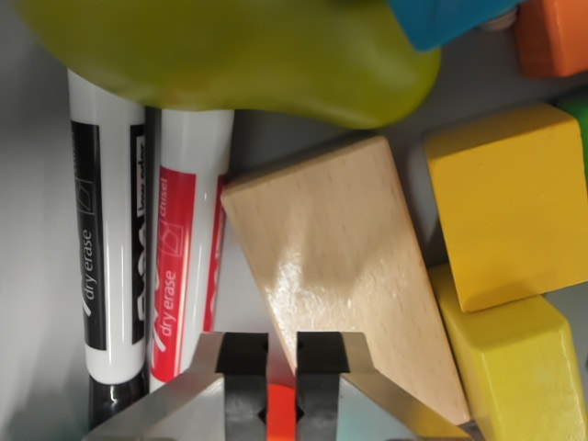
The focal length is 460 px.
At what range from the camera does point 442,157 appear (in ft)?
0.344

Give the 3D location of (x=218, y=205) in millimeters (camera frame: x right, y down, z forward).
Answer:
(-23, -5, 129)

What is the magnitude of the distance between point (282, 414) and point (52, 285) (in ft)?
0.268

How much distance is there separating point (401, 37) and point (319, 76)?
0.018m

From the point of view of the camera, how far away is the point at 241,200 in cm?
12.0

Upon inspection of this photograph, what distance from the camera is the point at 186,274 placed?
13.1cm

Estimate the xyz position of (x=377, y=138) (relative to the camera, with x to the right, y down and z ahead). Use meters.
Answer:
(0.019, -0.021, 0.115)

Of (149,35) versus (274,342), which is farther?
(274,342)

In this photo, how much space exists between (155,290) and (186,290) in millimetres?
10

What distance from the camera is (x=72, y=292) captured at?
0.147m

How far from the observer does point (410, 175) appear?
0.137 metres

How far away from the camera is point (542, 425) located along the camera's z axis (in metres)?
0.111

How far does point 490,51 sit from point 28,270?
150mm

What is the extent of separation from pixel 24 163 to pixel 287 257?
0.081m

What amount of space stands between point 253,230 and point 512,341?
67 mm

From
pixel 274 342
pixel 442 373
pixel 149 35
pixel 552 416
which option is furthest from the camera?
pixel 274 342

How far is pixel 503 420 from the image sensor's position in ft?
0.366

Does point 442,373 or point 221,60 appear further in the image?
point 442,373

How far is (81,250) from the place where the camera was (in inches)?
5.09

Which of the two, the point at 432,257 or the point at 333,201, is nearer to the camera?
the point at 333,201

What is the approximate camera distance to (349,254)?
0.122 meters

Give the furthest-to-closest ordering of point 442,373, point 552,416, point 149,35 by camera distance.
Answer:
1. point 442,373
2. point 552,416
3. point 149,35

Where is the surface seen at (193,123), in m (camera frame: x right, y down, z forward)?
(-0.027, -0.025, 0.118)
